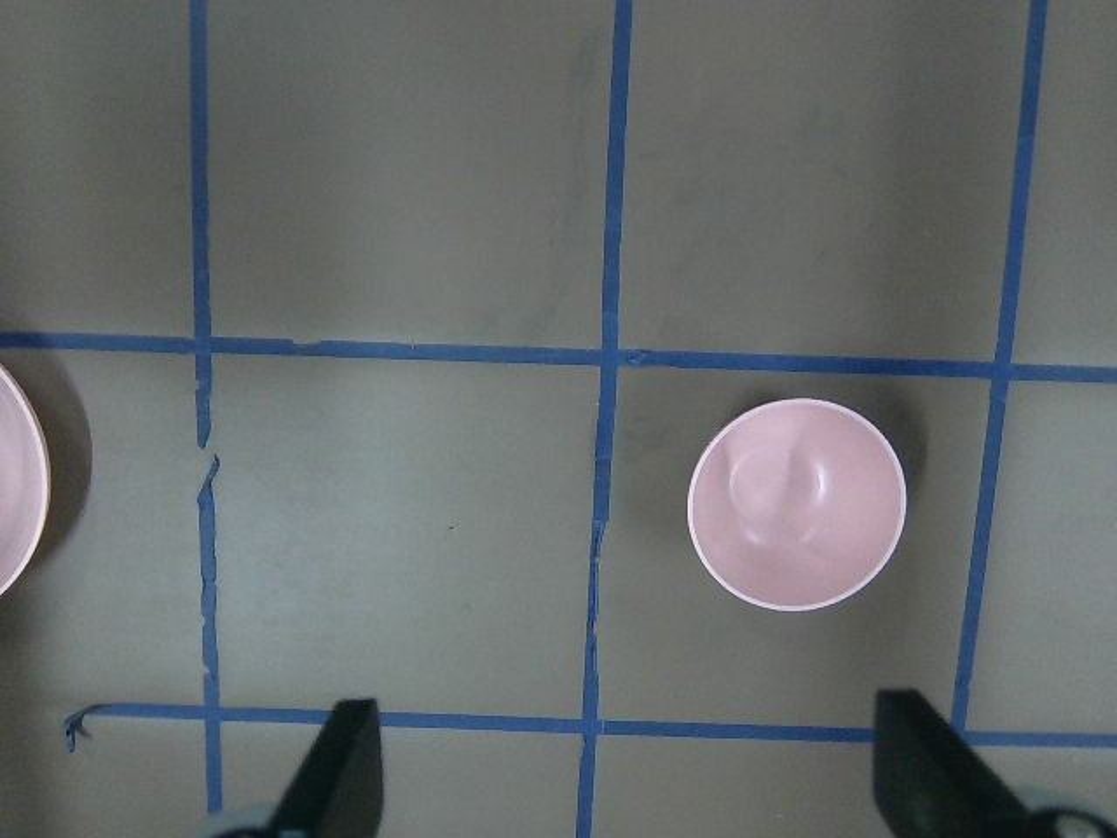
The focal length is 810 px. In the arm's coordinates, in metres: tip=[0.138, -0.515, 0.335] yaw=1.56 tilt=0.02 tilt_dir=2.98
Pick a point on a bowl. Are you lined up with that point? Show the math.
Bowl: pixel (796, 501)
Spot straight below the gripper: (585, 468)
Gap right in the picture ≈ 0.128 m
Gap up in the picture ≈ -0.024 m
Picture right, in the arm's axes = (cos(yaw), sin(yaw)) = (cos(1.56), sin(1.56)) = (0.011, 1.000)
Picture up, in the arm's axes = (-sin(yaw), cos(yaw)) = (-1.000, 0.011)
Move = gap right · picture right + gap up · picture up = 0.128 · (0.011, 1.000) + (-0.024) · (-1.000, 0.011) = (0.025, 0.128) m
New position = tip + move = (0.138, -0.515) + (0.025, 0.128) = (0.163, -0.387) m
Length of the move = √(0.025² + 0.128²) = 0.130 m
Lined up (within 0.02 m)? 0.130 ≥ 0.02, so no
